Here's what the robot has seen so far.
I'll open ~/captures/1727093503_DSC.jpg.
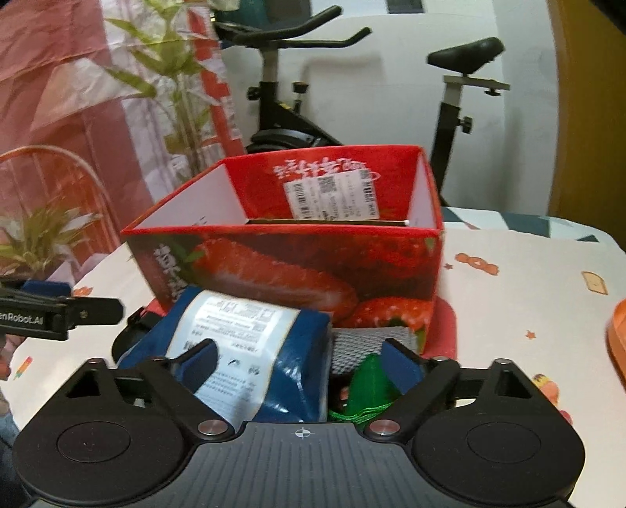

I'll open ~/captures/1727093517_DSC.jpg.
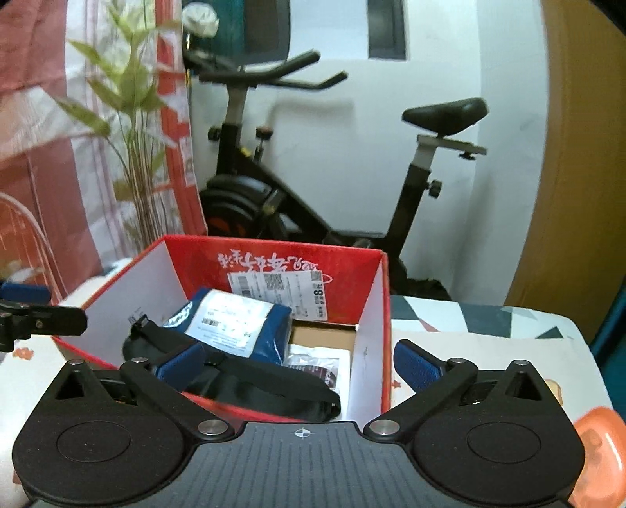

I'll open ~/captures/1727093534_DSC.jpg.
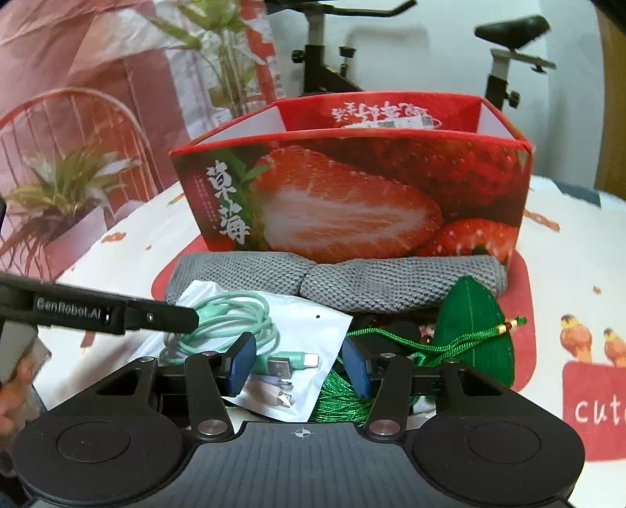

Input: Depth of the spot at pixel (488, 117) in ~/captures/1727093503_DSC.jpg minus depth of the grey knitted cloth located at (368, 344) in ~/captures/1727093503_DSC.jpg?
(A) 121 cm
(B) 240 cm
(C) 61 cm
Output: (C)
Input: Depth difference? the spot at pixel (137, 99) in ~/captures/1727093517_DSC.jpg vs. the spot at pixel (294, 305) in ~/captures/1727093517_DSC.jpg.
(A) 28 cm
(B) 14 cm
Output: (B)
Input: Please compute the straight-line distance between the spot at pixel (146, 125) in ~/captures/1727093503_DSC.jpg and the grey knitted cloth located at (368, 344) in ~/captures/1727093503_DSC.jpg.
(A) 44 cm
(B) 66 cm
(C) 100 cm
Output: (B)
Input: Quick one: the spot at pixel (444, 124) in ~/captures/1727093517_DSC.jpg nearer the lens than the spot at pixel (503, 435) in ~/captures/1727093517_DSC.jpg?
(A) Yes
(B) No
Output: (B)
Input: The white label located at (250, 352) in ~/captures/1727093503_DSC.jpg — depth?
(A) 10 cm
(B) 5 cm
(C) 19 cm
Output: (C)
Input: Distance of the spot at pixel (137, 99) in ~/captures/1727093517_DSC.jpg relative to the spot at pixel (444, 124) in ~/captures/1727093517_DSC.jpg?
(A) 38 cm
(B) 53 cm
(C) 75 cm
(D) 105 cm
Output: (C)
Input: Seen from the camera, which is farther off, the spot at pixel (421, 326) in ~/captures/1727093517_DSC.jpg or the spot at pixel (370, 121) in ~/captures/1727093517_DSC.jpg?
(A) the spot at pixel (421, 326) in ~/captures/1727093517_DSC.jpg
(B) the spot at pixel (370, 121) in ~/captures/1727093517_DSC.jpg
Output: (B)
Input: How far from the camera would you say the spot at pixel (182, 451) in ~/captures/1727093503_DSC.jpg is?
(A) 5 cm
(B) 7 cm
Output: (A)
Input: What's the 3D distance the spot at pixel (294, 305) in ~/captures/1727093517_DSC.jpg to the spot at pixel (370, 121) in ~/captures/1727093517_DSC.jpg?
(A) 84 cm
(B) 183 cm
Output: (A)
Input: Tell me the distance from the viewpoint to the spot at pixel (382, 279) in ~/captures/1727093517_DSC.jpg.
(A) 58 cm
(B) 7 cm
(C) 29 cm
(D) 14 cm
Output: (C)
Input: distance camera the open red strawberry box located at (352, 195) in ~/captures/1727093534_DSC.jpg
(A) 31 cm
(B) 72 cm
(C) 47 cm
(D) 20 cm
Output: (D)
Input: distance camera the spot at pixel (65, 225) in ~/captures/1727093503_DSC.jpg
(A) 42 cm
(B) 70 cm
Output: (A)
